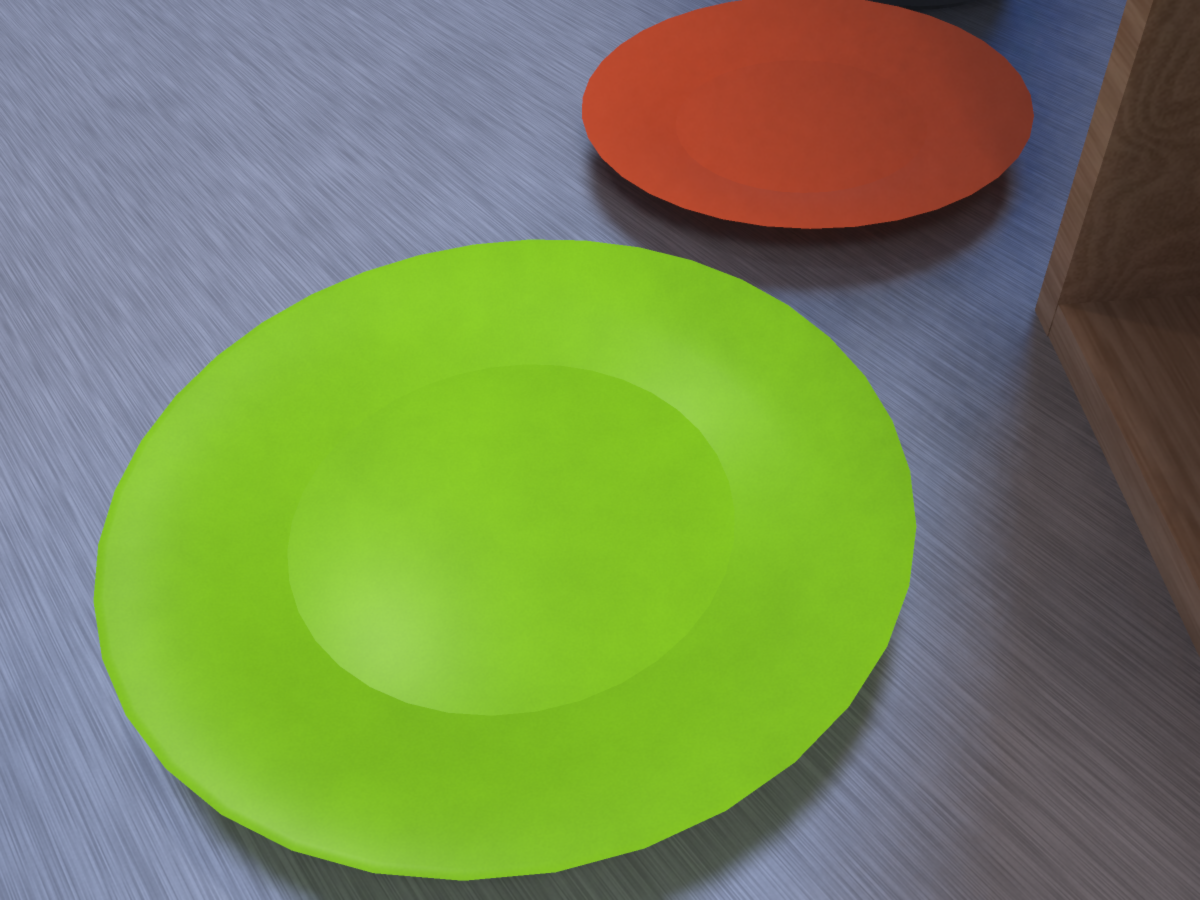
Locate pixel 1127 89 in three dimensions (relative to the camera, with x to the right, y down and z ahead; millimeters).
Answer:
(164, -112, 343)

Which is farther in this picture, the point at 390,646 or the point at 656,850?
the point at 390,646

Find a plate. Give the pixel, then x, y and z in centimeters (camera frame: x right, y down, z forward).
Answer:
[807,112], at (9.9, -16.1, 52.7)

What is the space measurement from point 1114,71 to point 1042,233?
11.7cm

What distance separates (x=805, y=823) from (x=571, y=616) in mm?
91

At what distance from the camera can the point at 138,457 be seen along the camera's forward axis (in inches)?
14.60

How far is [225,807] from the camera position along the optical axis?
0.929ft

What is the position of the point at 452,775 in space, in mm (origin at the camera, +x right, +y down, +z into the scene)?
(-40, 88, 297)

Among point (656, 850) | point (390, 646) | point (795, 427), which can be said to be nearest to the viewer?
point (656, 850)

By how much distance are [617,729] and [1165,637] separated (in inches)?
6.49

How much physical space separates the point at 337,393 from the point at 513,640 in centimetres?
12.8

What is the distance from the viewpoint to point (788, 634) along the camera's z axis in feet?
1.046

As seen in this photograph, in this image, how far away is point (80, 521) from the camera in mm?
382

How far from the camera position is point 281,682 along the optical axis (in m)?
0.322

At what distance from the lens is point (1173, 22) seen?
12.88 inches

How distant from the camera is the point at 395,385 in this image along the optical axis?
41.1cm

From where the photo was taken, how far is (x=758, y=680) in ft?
1.012

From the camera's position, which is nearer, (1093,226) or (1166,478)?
(1166,478)
